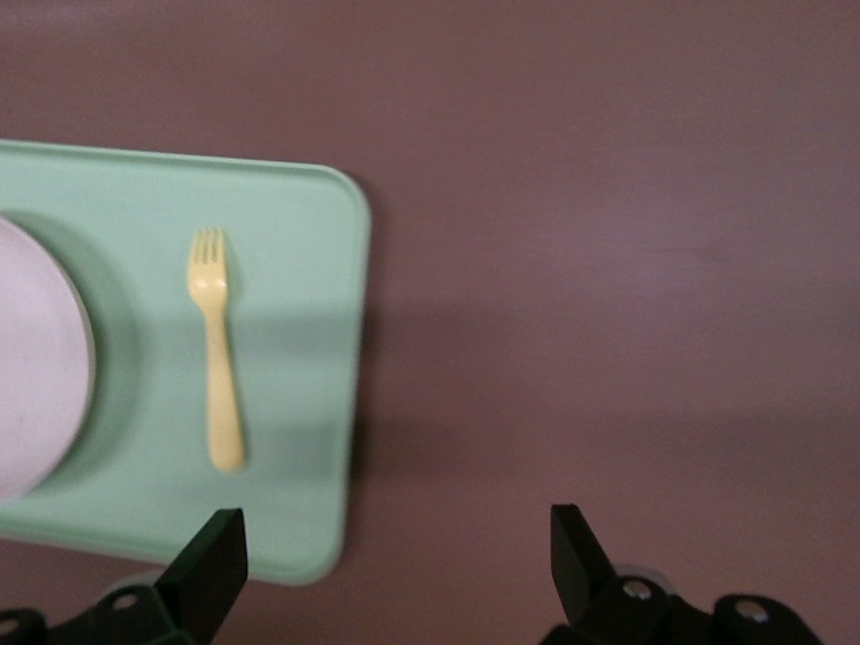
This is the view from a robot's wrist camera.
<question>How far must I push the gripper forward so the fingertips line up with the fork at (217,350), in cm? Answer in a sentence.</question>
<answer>Along the gripper's pointing direction, the fork at (217,350) lies ahead of the fingertips by 16.2 centimeters.</answer>
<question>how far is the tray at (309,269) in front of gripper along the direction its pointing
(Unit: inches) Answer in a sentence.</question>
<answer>Moving straight along its axis, the tool tip reaches the level of the tray at (309,269) after 6.3 inches.</answer>
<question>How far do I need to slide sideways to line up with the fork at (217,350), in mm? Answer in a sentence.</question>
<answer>To line the gripper up with the fork at (217,350), it needs to move 121 millimeters to the left.</answer>
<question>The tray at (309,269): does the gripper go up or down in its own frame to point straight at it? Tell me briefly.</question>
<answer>Move up.</answer>
